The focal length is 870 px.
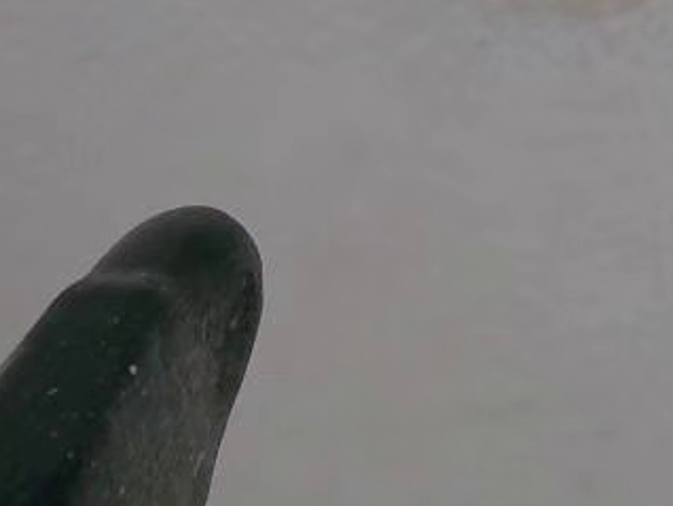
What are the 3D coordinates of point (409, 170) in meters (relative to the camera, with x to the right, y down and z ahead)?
(0.021, -0.023, 0.238)

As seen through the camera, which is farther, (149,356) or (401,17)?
(401,17)

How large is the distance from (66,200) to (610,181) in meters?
0.159

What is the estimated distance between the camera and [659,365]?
0.265m

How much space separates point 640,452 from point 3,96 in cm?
22.9

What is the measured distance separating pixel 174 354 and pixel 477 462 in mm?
250

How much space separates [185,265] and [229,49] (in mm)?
145

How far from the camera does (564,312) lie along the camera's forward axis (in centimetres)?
25.9

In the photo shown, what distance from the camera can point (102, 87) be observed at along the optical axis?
0.241 m

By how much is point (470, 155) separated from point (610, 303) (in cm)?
6.7

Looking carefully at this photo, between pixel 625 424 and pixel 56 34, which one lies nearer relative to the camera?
pixel 56 34

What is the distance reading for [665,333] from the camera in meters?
0.256

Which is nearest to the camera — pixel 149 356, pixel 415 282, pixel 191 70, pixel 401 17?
pixel 149 356

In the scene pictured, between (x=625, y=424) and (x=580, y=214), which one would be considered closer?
(x=580, y=214)

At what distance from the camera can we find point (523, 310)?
0.858ft

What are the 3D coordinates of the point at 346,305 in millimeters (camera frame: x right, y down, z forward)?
(4, 16, 274)

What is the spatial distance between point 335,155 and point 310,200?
18 mm

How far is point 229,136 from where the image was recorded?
0.796 feet

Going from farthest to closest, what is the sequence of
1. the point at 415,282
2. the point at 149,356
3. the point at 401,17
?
the point at 415,282 → the point at 401,17 → the point at 149,356

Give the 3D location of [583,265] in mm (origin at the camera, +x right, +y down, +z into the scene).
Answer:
(72, 4, 246)

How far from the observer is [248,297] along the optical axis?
105 mm

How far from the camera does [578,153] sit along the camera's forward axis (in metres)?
0.223

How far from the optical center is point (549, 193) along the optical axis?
233 mm
